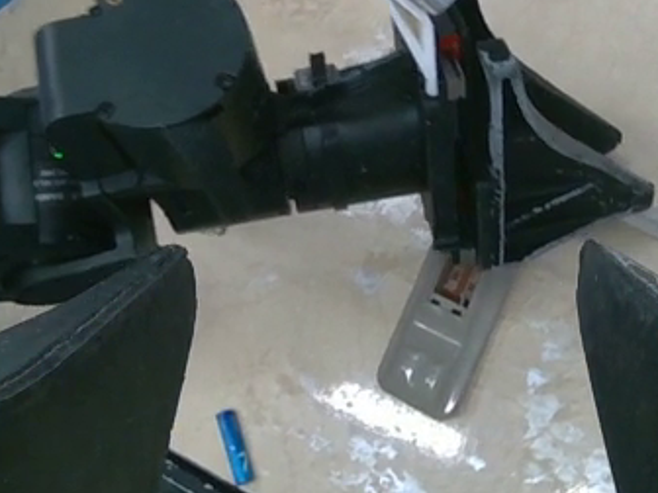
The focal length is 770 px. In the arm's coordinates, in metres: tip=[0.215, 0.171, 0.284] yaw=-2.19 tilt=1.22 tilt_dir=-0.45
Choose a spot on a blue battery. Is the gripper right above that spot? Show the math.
Blue battery: at (228, 421)
Going straight down, the gripper lands at: (613, 353)
Error right in the image: about -0.226 m
Error up in the image: about -0.033 m
Image right, in the arm's axes = (cos(yaw), sin(yaw)) = (cos(-2.19), sin(-2.19)) = (-0.580, -0.814)
Image up, in the arm's axes = (-sin(yaw), cos(yaw)) = (0.814, -0.580)
Move = error right * image right + error up * image up = -0.226 * (-0.580, -0.814) + (-0.033) * (0.814, -0.580) = (0.104, 0.203) m
Target = tip + move = (0.215, 0.171) + (0.104, 0.203) = (0.319, 0.374) m
Length of the move = sqrt(0.104^2 + 0.203^2) = 0.228 m
Lined up (within 0.02 m)? 0.228 >= 0.02, so no
